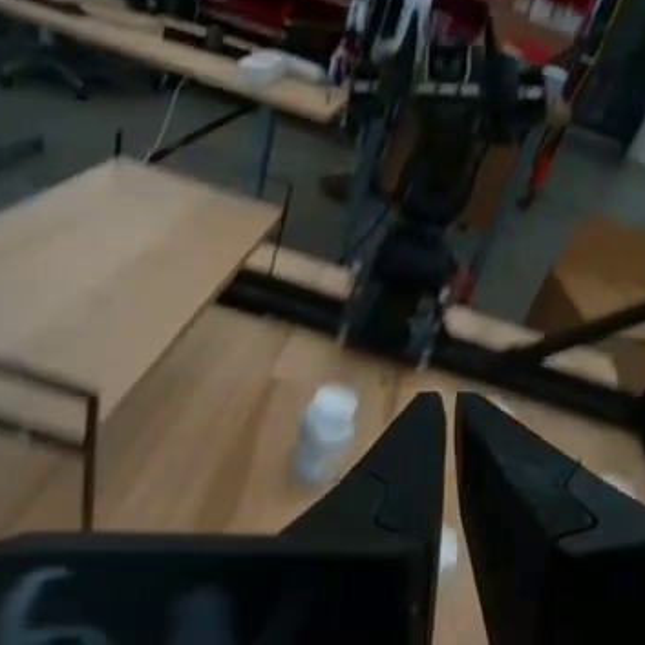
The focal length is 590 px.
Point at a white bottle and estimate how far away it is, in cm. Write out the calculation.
Position in the image: (326, 432)
Opposite edges: (318, 483), (333, 383)
Size in the image = √((333 − 318)² + (483 − 383)²) = 101 px
True size ≈ 9.4 cm
Depth = focal length × true size ÷ size in the image = 590 × 9.4 ÷ 101 = 54.9 cm
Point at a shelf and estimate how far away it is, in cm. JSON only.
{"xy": [52, 280], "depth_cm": 44.2}
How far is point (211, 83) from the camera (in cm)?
204.2
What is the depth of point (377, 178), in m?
2.685
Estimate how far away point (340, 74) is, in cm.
251.8
